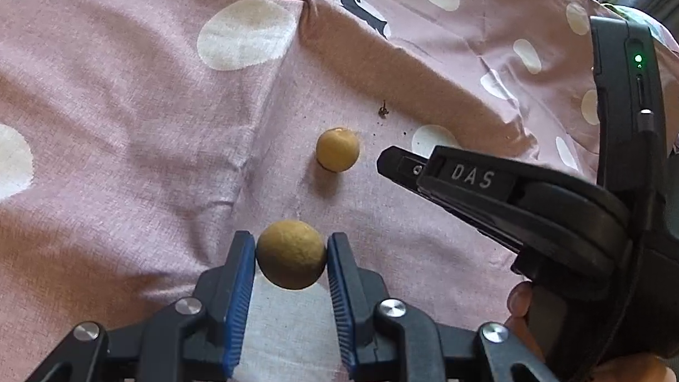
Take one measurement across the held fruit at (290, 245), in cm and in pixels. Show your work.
Physical size ≈ 2.6 cm
Endpoints: (289, 219), (294, 289)
Size in pixels = √((294 − 289)² + (289 − 219)²) = 70 px
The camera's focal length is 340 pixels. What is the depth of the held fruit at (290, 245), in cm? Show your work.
Depth = focal length × physical size / size in pixels = 340 × 2.6 / 70 = 12.6 cm
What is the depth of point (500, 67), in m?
0.406
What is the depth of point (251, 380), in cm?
12.9
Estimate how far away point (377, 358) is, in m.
0.067
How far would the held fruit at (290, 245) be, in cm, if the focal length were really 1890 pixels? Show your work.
Depth = focal length × physical size / size in pixels = 1890 × 2.6 / 70 = 70.2 cm
